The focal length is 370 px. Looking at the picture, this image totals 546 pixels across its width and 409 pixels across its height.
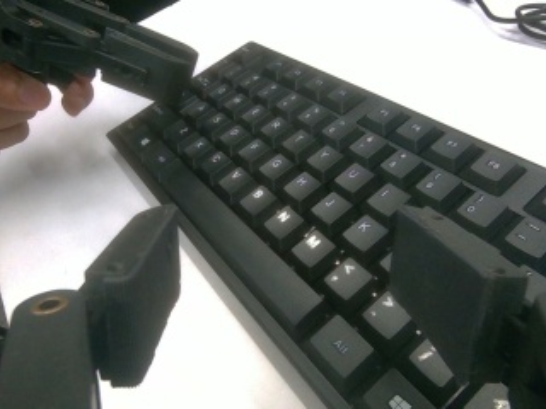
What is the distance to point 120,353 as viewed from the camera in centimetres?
6.5

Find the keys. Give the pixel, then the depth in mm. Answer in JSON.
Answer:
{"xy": [318, 162], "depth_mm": 179}

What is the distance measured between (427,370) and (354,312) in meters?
0.029

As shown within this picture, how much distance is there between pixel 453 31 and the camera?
267 millimetres

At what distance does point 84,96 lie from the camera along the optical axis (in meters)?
0.213

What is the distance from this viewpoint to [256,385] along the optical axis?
0.141 metres

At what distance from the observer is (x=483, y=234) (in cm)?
14.1

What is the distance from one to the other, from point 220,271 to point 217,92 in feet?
0.418

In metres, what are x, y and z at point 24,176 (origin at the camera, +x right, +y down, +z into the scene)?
(-0.177, -0.020, 0.253)

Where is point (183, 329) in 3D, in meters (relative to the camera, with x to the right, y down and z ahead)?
(-0.039, 0.055, 0.160)

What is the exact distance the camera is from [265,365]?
0.477 ft

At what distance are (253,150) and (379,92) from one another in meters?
0.099

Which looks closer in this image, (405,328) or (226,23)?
(405,328)

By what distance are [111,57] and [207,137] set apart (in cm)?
6.6

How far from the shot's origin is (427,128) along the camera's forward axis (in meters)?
0.177

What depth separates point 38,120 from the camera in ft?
0.980

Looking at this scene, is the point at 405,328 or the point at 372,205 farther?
the point at 372,205

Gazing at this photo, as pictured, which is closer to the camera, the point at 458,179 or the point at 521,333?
the point at 521,333
